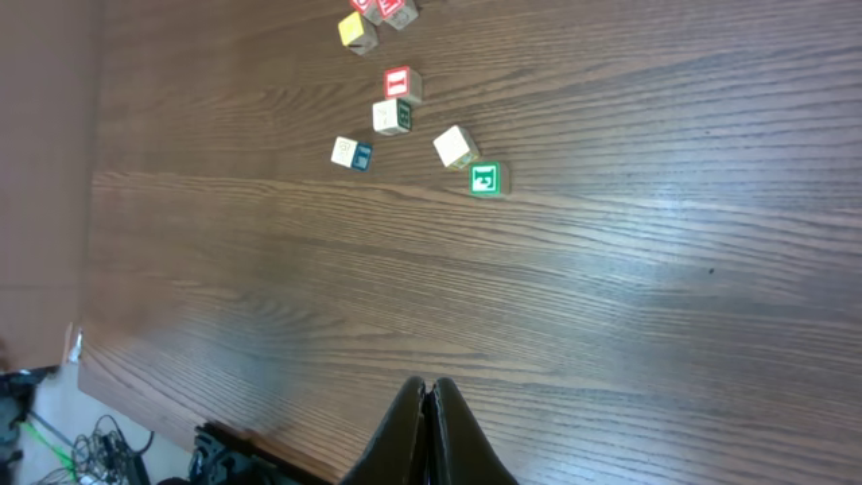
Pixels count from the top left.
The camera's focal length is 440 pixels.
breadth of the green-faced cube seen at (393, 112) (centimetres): 4
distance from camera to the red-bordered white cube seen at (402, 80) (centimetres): 45
